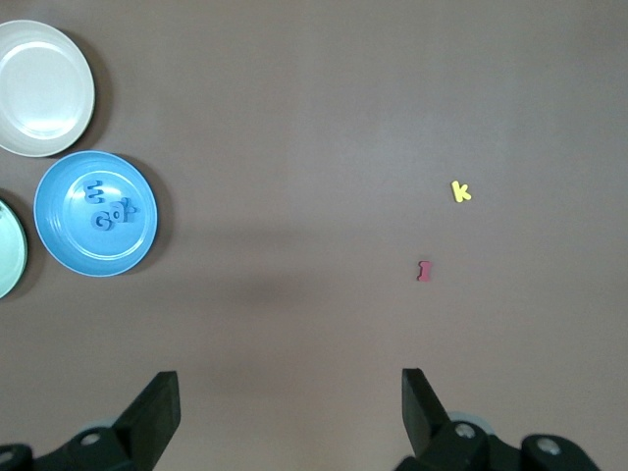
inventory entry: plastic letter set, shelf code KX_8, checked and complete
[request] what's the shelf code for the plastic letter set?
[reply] KX_8
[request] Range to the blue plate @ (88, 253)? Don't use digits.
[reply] sixty-two centimetres
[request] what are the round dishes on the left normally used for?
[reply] serving or eating food
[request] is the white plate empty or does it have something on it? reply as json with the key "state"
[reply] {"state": "empty"}
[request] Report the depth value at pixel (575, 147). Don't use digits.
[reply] fifty-seven centimetres
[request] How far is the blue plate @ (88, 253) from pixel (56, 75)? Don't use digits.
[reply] twenty-eight centimetres
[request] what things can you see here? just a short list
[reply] plates, small toy letters, black gripper fingers
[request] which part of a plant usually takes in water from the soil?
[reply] the roots
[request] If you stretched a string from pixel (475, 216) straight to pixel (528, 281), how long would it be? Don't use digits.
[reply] fourteen centimetres
